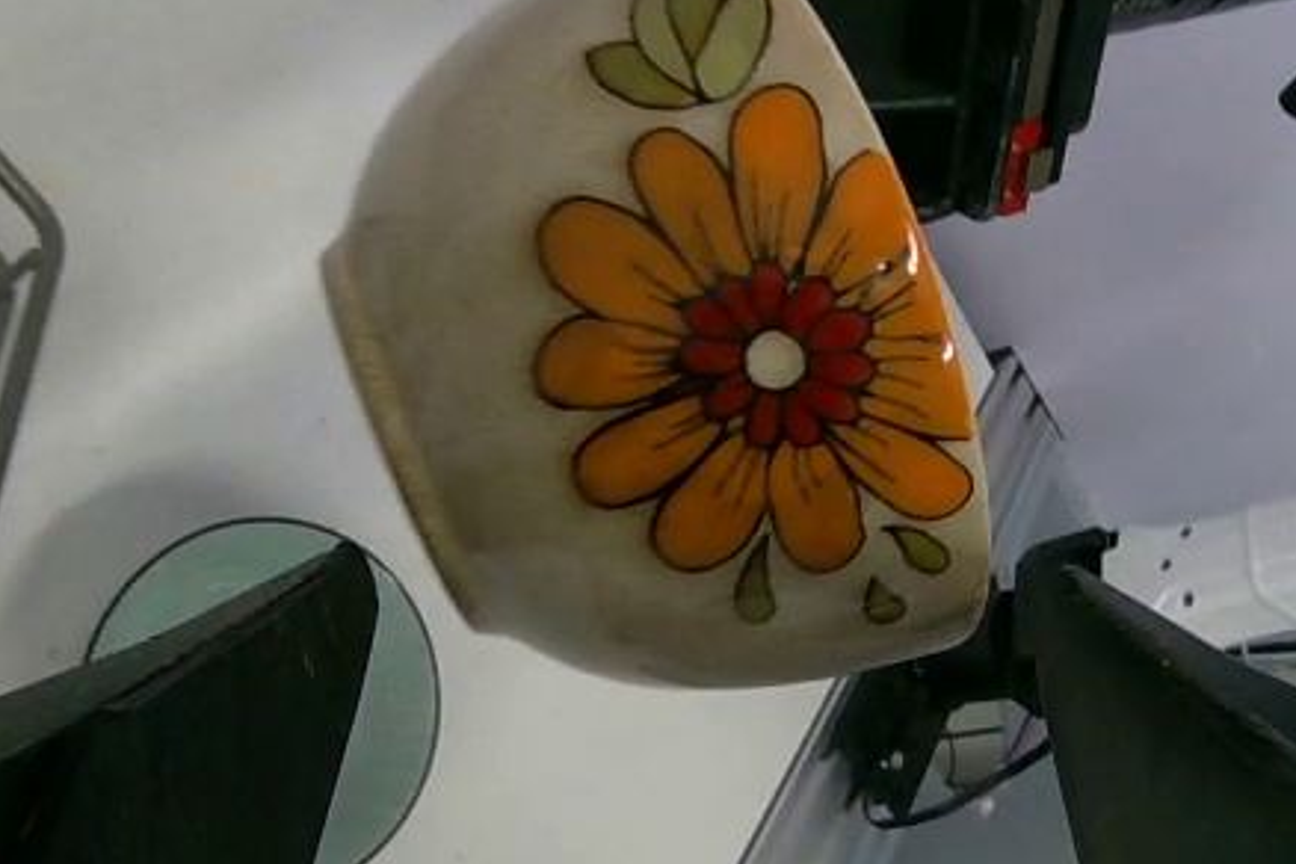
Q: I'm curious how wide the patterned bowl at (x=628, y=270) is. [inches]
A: 2.7
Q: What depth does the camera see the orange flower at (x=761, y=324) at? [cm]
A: 12.7
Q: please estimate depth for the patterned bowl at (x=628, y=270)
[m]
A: 0.126
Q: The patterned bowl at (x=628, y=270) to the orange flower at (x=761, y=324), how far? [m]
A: 0.016
